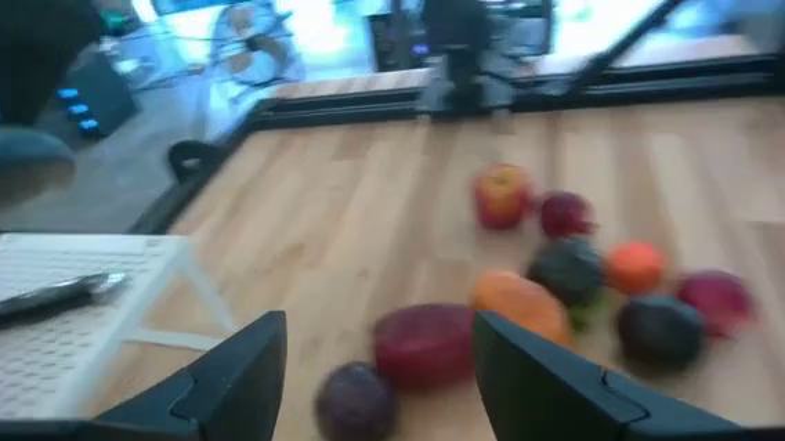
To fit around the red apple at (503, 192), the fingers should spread 5 centimeters.
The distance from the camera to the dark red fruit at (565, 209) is 41 centimeters.
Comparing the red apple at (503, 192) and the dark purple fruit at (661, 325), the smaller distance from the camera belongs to the dark purple fruit.
